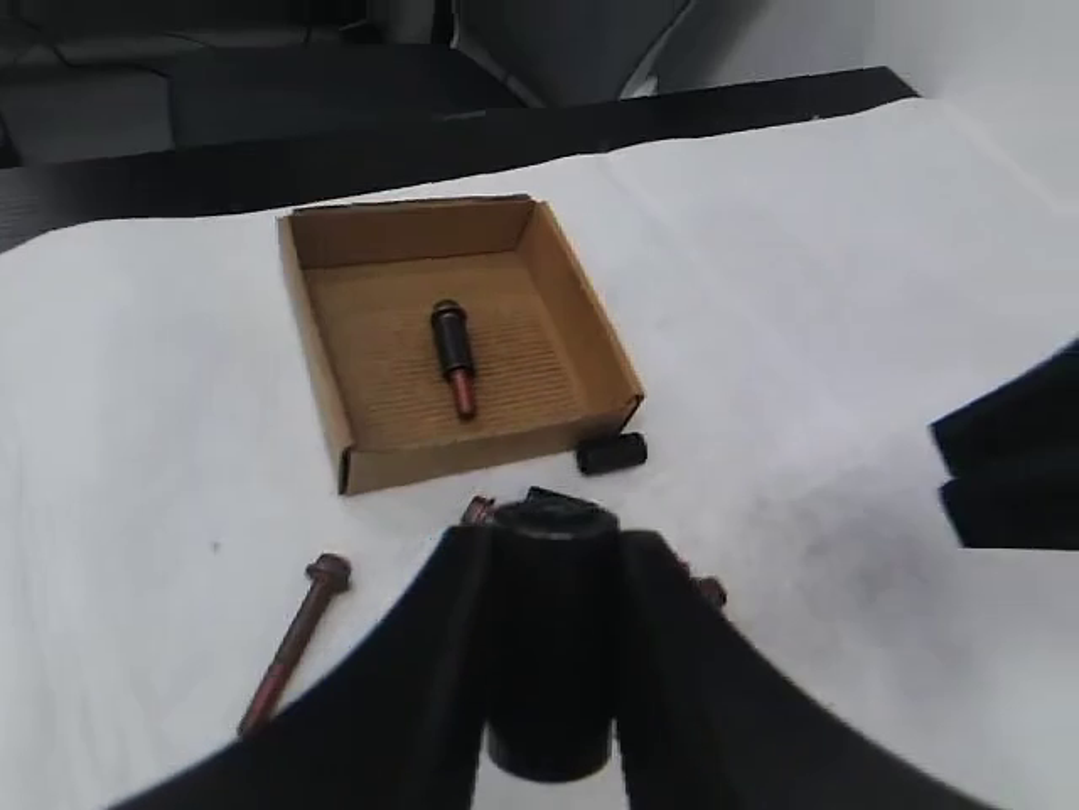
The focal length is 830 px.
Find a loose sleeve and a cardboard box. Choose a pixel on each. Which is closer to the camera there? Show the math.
Loose sleeve: pixel (611, 453), depth ~ 42.8 cm
Cardboard box: pixel (322, 361), depth ~ 38.7 cm
Compare the depths: 38.7 < 42.8
Answer: cardboard box
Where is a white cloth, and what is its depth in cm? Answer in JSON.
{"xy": [154, 388], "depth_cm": 40.1}
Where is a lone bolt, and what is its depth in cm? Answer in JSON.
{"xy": [290, 648], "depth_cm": 33.2}
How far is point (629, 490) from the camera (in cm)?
43.3
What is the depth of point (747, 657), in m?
0.083
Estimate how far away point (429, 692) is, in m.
0.075
